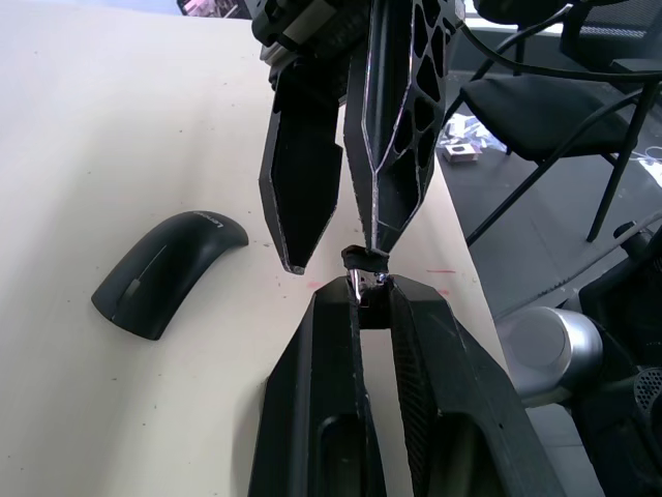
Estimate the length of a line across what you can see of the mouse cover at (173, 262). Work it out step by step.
Actual size ≈ 9.9 cm
Endpoints: (115, 324), (219, 214)
Size in the image = sqrt((219 - 115)^2 + (324 - 214)^2) = 151 px
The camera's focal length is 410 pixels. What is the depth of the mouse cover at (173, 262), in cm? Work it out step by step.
Depth = focal length * actual size / size in the image = 410 * 9.9 / 151 = 26.9 cm
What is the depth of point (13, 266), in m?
0.28
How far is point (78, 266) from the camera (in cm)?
28.1
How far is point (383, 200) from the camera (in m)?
0.10
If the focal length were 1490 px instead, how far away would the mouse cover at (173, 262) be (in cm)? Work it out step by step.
Depth = focal length * actual size / size in the image = 1490 * 9.9 / 151 = 97.7 cm
